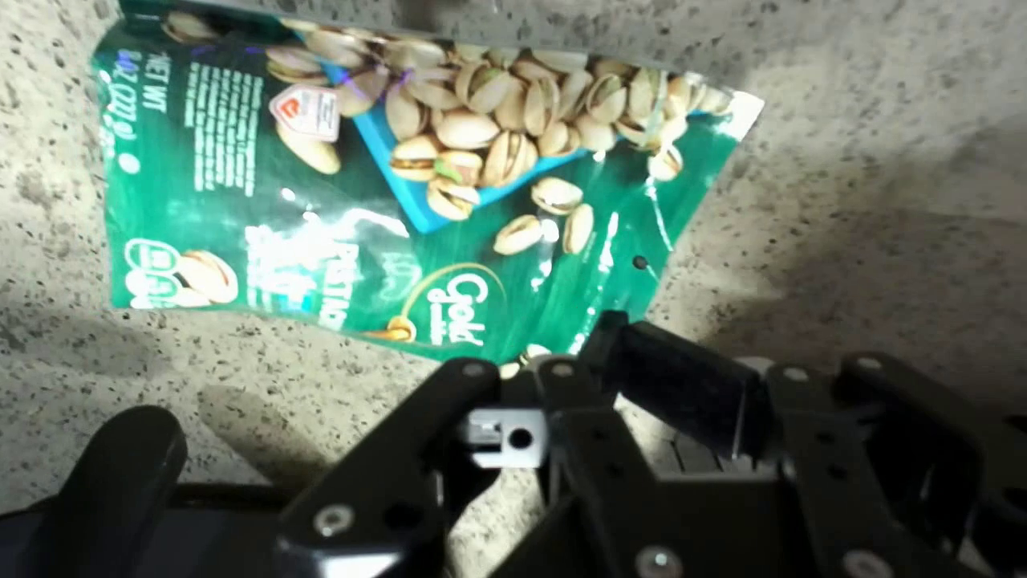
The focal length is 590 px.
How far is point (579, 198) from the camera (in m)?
0.208
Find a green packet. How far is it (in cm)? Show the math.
Location: (426, 193)
Edge pixels: (103, 155), (683, 228)
Span in the image = sqrt((683 - 103)^2 + (228 - 155)^2) = 585 px
True span: about 18.8 cm
Distance = focal length * true span / span in the image = 590 * 18.8 / 585 = 19.0 cm
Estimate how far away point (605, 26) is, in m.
0.203
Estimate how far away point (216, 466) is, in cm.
30.3
